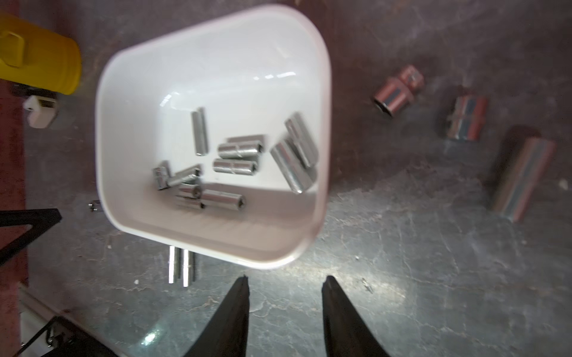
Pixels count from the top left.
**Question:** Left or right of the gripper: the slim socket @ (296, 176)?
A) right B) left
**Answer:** A)

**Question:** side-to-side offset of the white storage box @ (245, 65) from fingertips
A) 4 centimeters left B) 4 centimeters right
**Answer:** A)

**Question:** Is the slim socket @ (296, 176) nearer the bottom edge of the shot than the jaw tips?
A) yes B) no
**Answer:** B)

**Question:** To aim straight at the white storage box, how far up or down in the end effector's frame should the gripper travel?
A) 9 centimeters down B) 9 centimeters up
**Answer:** B)

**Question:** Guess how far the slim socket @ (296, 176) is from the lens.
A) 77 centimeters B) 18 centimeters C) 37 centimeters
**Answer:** B)

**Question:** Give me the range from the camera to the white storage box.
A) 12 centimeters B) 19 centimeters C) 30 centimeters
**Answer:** B)

